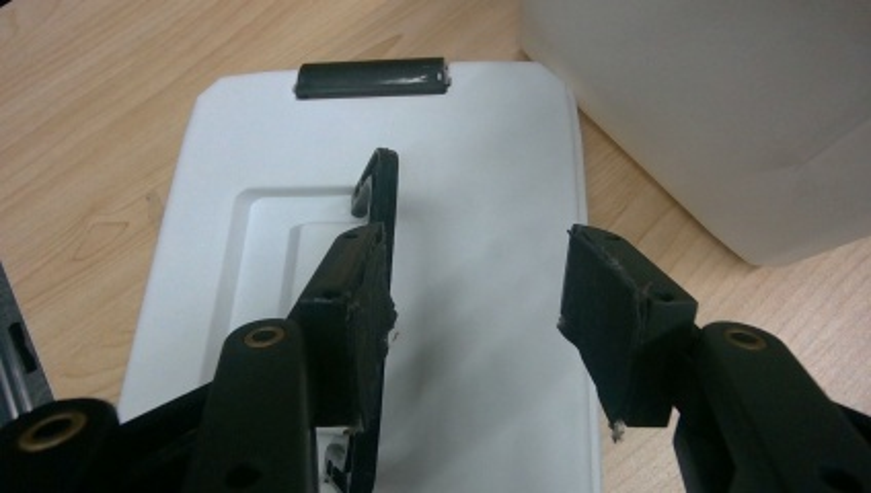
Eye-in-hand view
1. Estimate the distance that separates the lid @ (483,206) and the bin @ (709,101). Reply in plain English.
The bin lies at a distance from the lid of about 8.3 centimeters.
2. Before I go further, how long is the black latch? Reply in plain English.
End to end, the black latch spans about 6.8 centimeters.
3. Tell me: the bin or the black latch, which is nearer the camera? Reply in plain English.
Of the bin and the black latch, nearest the camera position is the bin.
